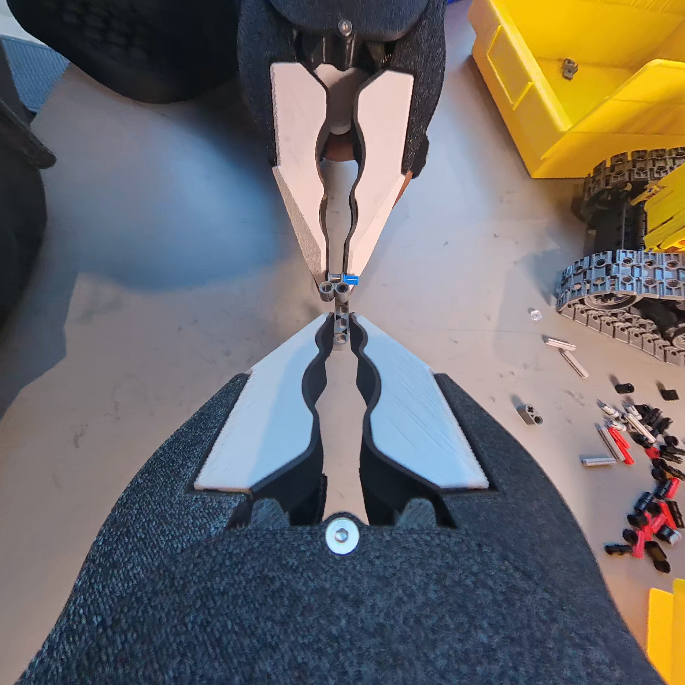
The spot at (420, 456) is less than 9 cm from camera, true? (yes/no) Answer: yes
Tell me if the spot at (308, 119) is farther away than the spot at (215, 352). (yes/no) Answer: no
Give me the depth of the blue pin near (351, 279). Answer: I'd estimate 14.9 cm.
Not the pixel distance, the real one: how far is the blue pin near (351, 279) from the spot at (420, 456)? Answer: Close to 10.0 cm.
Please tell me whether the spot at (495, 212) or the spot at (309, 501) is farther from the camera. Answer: It would be the spot at (495, 212).
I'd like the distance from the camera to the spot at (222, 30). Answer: 23.7 cm.
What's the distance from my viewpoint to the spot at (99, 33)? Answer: That's 22.5 cm.
